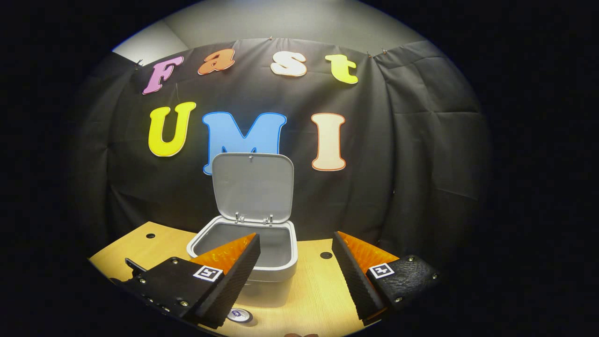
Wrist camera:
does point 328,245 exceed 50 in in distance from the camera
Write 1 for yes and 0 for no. 0
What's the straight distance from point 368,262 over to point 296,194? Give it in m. 0.583 m
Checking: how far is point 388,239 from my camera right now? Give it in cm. 65.7 cm
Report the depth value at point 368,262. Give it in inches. 3.1 in
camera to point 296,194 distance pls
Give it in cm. 65.8 cm
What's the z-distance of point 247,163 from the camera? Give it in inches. 12.5 in
